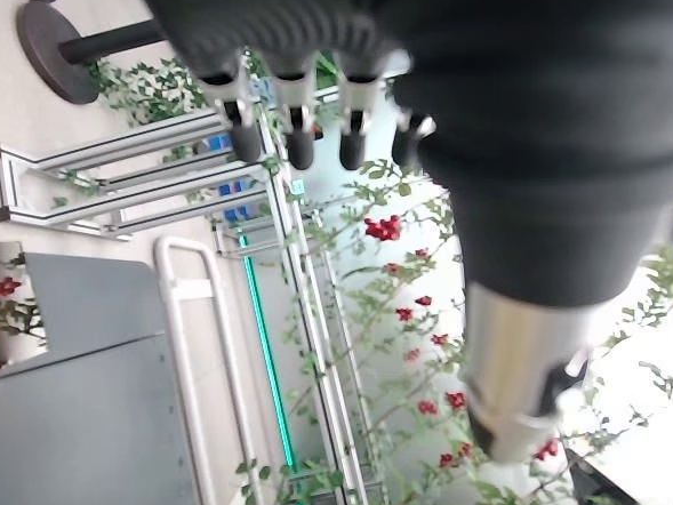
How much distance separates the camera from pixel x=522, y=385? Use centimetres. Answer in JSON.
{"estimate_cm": 7.7}

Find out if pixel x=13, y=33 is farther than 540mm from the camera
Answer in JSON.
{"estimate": true}

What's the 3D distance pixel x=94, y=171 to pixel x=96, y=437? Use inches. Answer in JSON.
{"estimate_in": 44.4}

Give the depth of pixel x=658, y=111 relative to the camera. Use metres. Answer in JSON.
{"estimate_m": 0.048}

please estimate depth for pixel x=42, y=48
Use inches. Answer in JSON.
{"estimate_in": 53.5}

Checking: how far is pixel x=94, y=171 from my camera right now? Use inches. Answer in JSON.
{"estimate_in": 51.6}

